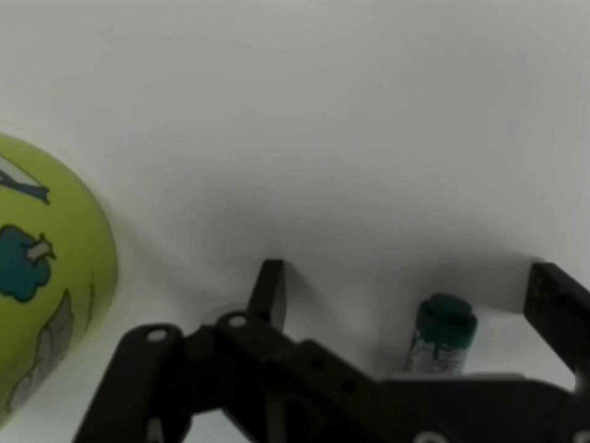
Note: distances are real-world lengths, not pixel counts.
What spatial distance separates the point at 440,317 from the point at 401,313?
1.9 centimetres

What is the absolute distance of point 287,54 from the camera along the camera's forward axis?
140 mm

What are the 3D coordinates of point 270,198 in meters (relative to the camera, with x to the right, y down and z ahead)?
(-0.008, -0.008, 0.153)

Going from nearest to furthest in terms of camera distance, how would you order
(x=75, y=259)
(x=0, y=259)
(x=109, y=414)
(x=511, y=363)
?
1. (x=109, y=414)
2. (x=0, y=259)
3. (x=75, y=259)
4. (x=511, y=363)

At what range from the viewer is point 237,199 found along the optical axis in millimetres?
154

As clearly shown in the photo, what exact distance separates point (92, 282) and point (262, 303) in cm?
5.6

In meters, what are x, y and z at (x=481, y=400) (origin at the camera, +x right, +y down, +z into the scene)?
(0.037, 0.036, 0.087)

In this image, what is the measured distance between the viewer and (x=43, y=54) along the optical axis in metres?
0.14

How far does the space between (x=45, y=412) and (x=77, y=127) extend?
11.4 centimetres

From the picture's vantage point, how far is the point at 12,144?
14.3cm

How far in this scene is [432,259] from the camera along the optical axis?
15.7cm

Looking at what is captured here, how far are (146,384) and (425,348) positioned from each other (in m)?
0.09

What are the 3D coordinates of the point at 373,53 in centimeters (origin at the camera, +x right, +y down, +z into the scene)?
(2.4, -5.2, 13.8)

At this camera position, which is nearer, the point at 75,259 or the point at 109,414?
the point at 109,414

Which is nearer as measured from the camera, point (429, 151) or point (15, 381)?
point (15, 381)

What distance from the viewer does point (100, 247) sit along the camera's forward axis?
0.490 feet

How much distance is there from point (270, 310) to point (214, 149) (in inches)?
2.24

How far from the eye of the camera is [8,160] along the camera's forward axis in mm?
133

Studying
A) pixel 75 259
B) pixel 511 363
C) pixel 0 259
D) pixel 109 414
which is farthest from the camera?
pixel 511 363

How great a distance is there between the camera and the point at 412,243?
0.510 feet

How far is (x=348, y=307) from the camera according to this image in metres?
0.16

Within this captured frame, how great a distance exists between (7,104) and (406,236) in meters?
0.14

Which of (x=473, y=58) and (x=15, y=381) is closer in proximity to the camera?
(x=15, y=381)
